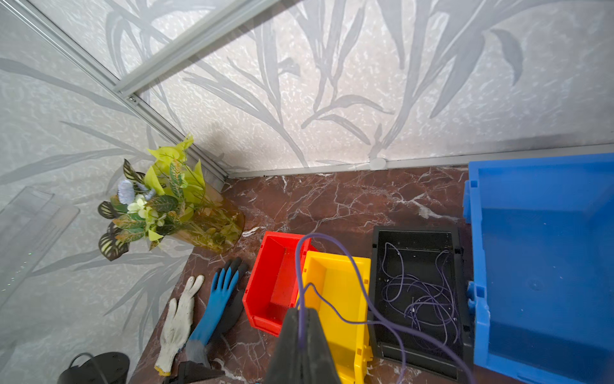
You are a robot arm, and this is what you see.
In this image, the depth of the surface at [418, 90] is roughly 15.1 inches.
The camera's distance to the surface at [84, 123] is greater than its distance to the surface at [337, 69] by 6.5 inches.
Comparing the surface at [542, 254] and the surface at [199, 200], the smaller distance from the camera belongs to the surface at [542, 254].
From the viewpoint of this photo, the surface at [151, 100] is 24.7 inches away.
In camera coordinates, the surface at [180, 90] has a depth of 22.1 inches.
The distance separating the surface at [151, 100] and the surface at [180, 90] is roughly 5.4 inches.
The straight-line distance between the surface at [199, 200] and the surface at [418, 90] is 21.0 inches.
